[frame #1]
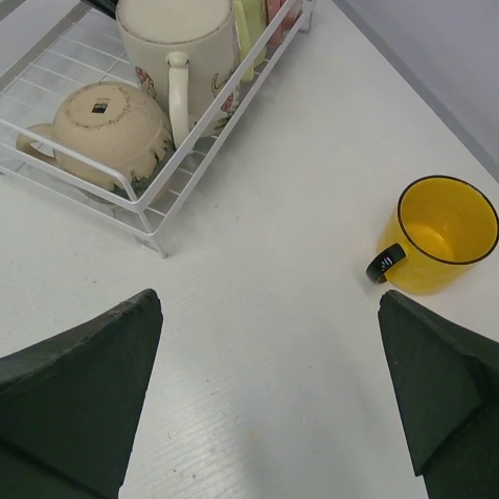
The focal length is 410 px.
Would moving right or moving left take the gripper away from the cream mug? right
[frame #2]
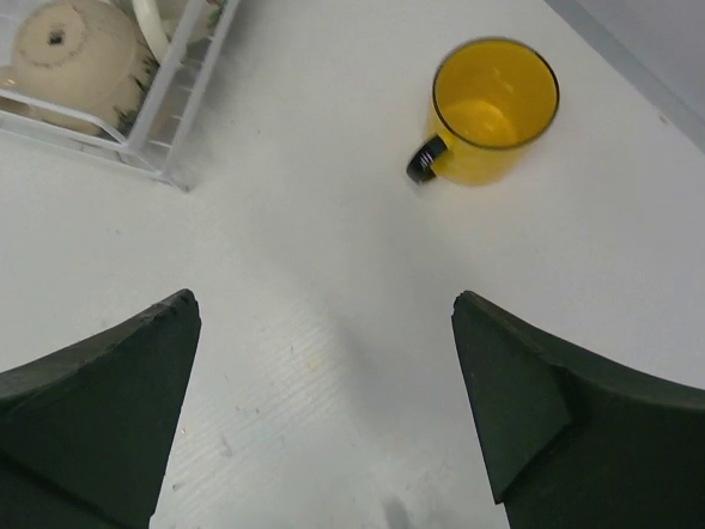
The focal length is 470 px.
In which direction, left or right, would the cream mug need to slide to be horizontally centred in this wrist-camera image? right
